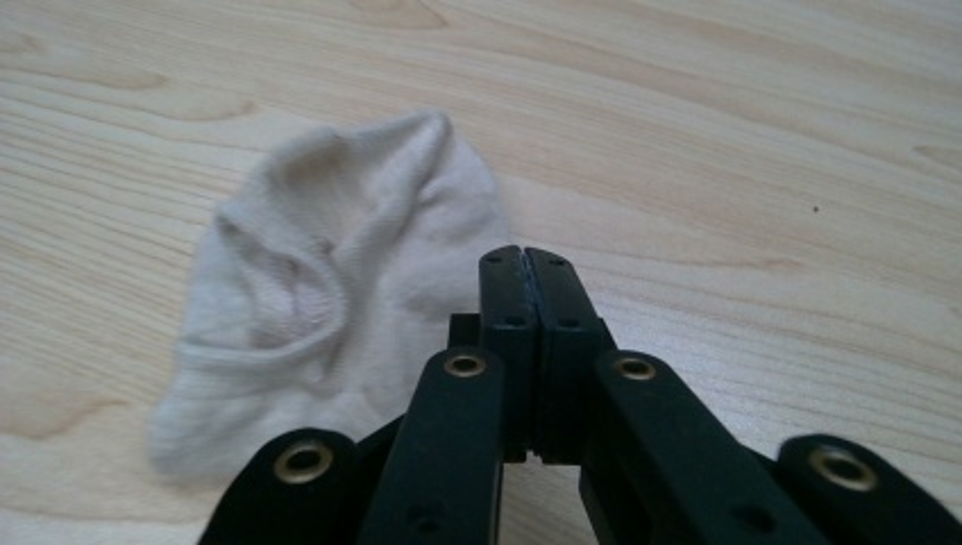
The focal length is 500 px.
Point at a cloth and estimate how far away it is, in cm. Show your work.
Pixel: (341, 246)
Edges: (194, 475), (445, 118)
Apparent size = sqrt((445 - 194)**2 + (475 - 118)**2) = 436 px
Physical size ~ 10.5 cm
Depth = focal length * physical size / apparent size = 500 * 10.5 / 436 = 12.0 cm
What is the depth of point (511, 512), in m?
0.112
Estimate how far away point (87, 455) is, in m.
0.113
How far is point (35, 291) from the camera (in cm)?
12.9
